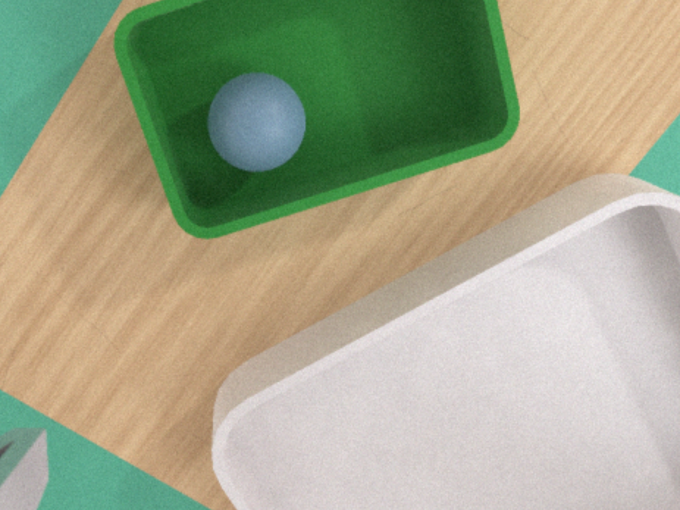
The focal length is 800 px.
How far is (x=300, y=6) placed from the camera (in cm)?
35.9

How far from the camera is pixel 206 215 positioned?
1.182 ft

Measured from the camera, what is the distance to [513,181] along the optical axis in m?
0.40

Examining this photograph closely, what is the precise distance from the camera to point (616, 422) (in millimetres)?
445

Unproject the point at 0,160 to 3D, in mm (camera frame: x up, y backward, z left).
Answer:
(44, -365, 160)

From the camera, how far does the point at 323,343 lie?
0.38m

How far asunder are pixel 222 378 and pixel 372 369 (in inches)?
3.05

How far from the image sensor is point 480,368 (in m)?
0.42

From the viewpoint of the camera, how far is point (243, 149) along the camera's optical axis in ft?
1.10

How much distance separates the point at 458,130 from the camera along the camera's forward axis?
1.244 feet

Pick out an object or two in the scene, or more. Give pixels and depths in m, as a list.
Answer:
- tray (351, 58): 0.369 m
- ball (256, 122): 0.330 m

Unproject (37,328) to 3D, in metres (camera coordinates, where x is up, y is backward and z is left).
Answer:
(-0.037, -0.391, 0.152)
